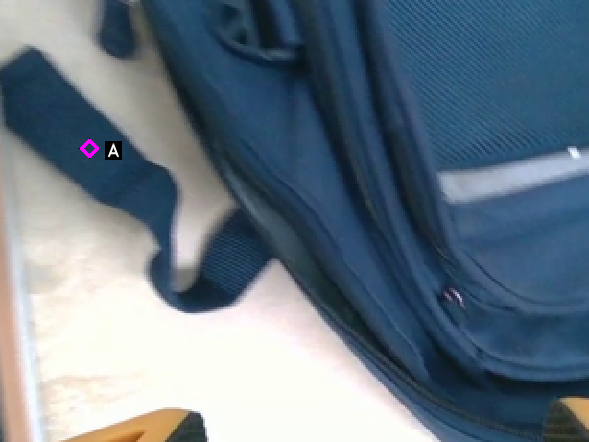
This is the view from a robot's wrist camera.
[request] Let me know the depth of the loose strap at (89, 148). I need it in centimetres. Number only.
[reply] 18.9
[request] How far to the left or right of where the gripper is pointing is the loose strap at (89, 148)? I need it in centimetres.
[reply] left: 9.3
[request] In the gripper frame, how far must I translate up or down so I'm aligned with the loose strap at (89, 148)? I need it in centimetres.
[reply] up: 0.9
